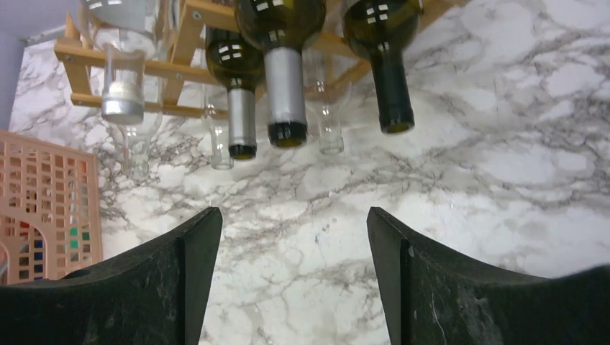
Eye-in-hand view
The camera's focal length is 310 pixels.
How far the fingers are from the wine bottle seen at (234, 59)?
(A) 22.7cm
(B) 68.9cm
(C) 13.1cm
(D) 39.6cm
A

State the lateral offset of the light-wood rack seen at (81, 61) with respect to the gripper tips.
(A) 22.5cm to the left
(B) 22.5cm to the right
A

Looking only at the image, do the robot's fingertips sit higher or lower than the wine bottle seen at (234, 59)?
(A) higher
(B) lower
B

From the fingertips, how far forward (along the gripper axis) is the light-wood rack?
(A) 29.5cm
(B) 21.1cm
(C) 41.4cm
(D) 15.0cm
B

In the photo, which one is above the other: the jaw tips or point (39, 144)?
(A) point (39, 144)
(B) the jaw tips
A

